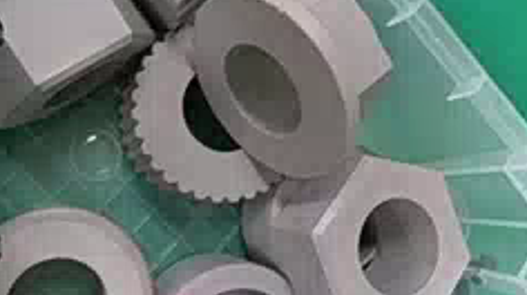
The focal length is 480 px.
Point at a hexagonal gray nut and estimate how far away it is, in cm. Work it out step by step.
Position in the image: (356, 231)
Endpoints: (291, 281), (459, 221)
Size in the image = √((459 − 291)² + (281 − 221)²) = 178 px
Actual size ≈ 9.6 cm
Distance from the camera = focal length × actual size ÷ size in the image = 480 × 9.6 ÷ 178 = 25.9 cm
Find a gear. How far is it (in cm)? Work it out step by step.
Position in the image: (217, 175)
Endpoints: (143, 65), (224, 202)
Size in the image = √((224 − 143)² + (202 − 65)²) = 159 px
Actual size ≈ 8.7 cm
Distance from the camera = focal length × actual size ÷ size in the image = 480 × 8.7 ÷ 159 = 26.3 cm
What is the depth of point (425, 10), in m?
0.218
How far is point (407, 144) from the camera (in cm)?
27.9
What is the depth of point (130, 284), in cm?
24.9
